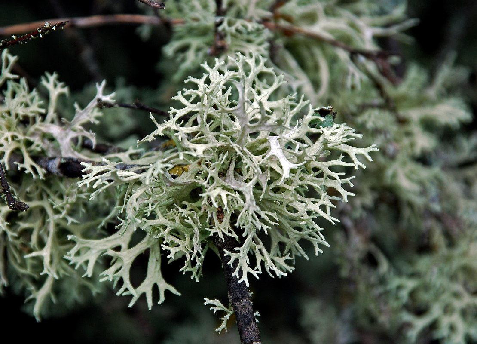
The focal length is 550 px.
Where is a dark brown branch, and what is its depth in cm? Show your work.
Position in the image: (74, 166)
Edges: (33, 159), (144, 170)
Apparent size = √((144 - 33)² + (170 - 159)²) = 112 px
Actual size ≈ 2.6 cm
Depth = focal length × actual size / apparent size = 550 × 2.6 / 112 = 12.8 cm
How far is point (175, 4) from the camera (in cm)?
16.4
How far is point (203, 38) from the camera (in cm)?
15.5
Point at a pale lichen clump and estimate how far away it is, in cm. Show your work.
Position in the image: (227, 180)
Edges: (72, 261), (346, 125)
Apparent size = √((346 - 72)² + (261 - 125)²) = 306 px
Actual size ≈ 6.5 cm
Depth = focal length × actual size / apparent size = 550 × 6.5 / 306 = 11.7 cm
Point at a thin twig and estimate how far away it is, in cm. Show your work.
Position in the image: (326, 40)
Edges: (263, 23), (397, 54)
Apparent size = √((397 - 263)² + (54 - 23)²) = 138 px
Actual size ≈ 4.1 cm
Depth = focal length × actual size / apparent size = 550 × 4.1 / 138 = 16.3 cm
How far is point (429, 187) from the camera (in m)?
0.189
